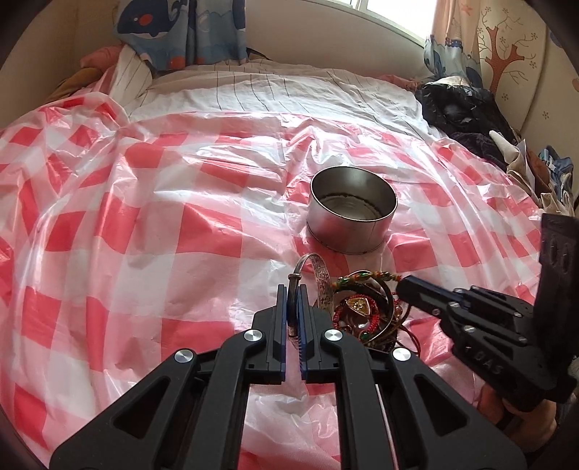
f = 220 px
How far apart are the spot at (397, 159) and the spot at (454, 293) in real space, point to point?
31.4 cm

Distance of the red-and-white checked plastic sheet at pixel (145, 217) from the lens? Not visible? Then just say "absent".
18.3 cm

